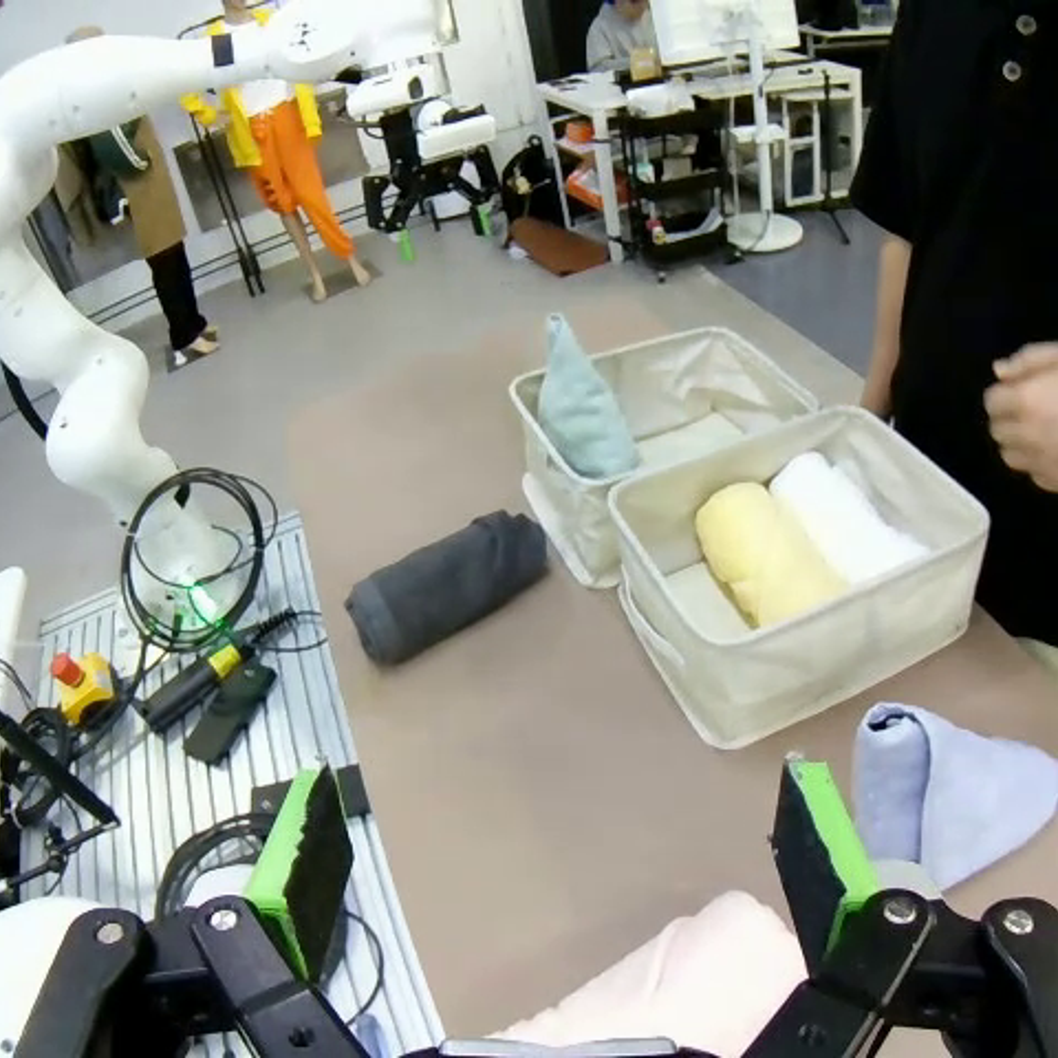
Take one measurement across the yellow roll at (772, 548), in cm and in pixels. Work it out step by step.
True size ≈ 9.2 cm
Edges: (723, 587), (799, 527)
Size in the image = √((799 − 723)² + (587 − 527)²) = 97 px
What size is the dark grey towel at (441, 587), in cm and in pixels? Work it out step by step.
True size ≈ 21.1 cm
Edges: (360, 633), (541, 532)
Size in the image = √((541 − 360)² + (633 − 532)²) = 207 px
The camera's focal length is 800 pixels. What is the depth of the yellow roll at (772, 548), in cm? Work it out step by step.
Distance from the camera = focal length × true size ÷ size in the image = 800 × 9.2 ÷ 97 = 75.9 cm
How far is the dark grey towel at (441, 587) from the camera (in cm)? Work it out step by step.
Distance from the camera = focal length × true size ÷ size in the image = 800 × 21.1 ÷ 207 = 81.5 cm
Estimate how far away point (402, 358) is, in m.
3.047
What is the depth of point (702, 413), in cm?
97.4
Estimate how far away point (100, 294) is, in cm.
372.6
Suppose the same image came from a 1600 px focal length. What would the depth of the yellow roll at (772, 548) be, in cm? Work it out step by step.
Distance from the camera = focal length × true size ÷ size in the image = 1600 × 9.2 ÷ 97 = 151.8 cm
